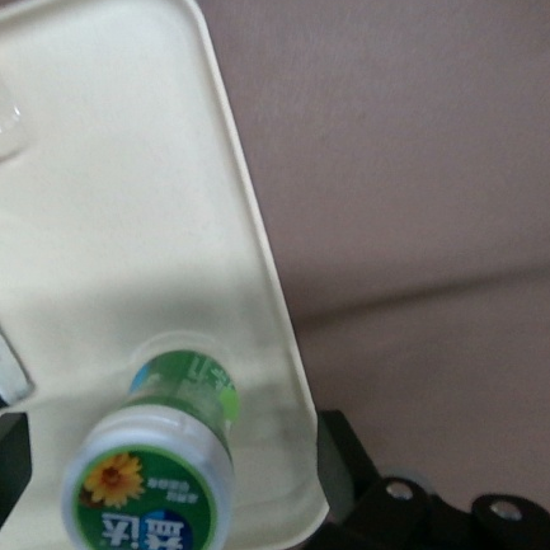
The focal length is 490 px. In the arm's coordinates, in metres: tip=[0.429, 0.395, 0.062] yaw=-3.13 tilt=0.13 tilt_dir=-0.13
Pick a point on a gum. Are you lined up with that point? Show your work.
Gum: at (158, 483)
Where the gripper would land: (178, 416)
Gap right in the image ≈ -0.003 m
Gap up in the image ≈ -0.013 m
Image right, in the arm's axes = (cos(yaw), sin(yaw)) = (cos(-3.13), sin(-3.13)) = (-1.000, -0.012)
Image up, in the arm's axes = (-sin(yaw), cos(yaw)) = (0.012, -1.000)
Move = gap right × image right + gap up × image up = -0.003 × (-1.000, -0.012) + (-0.013) × (0.012, -1.000) = (0.003, 0.013) m
Target = tip + move = (0.429, 0.395) + (0.003, 0.013) = (0.432, 0.408) m
Distance to move = √(0.003² + 0.013²) = 0.013 m
Lined up (within 0.02 m)? 0.013 < 0.02, so yes
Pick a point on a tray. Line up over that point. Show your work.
Tray: at (113, 196)
Where the gripper would land: (178, 416)
Gap right in the image ≈ -0.042 m
Gap up in the image ≈ 0.070 m
Image right, in the arm's axes = (cos(yaw), sin(yaw)) = (cos(-3.13), sin(-3.13)) = (-1.000, -0.012)
Image up, in the arm's axes = (-sin(yaw), cos(yaw)) = (0.012, -1.000)
Move = gap right × image right + gap up × image up = -0.042 × (-1.000, -0.012) + 0.070 × (0.012, -1.000) = (0.043, -0.069) m
Target = tip + move = (0.429, 0.395) + (0.043, -0.069) = (0.472, 0.326) m
Distance to move = √(0.043² + (-0.069)²) = 0.081 m
Already lined up (within 0.02 m)? 0.081 ≥ 0.02, so no
